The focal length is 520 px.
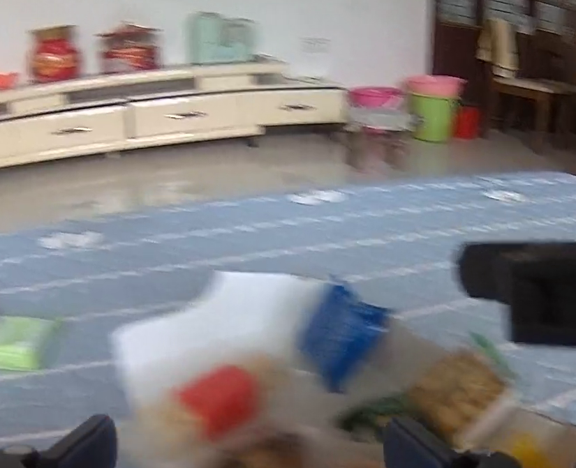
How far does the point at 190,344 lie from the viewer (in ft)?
1.11

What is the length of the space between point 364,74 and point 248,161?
35.77 inches

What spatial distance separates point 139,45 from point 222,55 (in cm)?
41.0

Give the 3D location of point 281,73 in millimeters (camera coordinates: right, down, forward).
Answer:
(-28, -841, 2647)

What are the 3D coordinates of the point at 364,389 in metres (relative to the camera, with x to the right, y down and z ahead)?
(0.046, 0.092, 0.302)

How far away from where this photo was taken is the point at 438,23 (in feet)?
9.17

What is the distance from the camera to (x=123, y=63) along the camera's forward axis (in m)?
2.32

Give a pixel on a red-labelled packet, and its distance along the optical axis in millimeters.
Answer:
(216,403), 260 millimeters

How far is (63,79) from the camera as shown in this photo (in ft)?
7.43

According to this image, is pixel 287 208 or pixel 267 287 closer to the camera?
pixel 267 287

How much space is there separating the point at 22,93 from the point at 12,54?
25.5cm

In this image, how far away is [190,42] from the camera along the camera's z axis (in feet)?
8.10

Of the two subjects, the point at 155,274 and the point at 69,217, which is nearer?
the point at 155,274

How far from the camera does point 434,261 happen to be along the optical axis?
46.9 cm

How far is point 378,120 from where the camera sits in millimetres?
2150

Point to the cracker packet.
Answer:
[456, 392]

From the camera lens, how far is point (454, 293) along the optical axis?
41.9 centimetres

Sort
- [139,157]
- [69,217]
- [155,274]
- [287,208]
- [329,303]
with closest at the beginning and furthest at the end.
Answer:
[329,303] → [155,274] → [287,208] → [69,217] → [139,157]

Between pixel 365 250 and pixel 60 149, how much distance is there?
7.073 feet
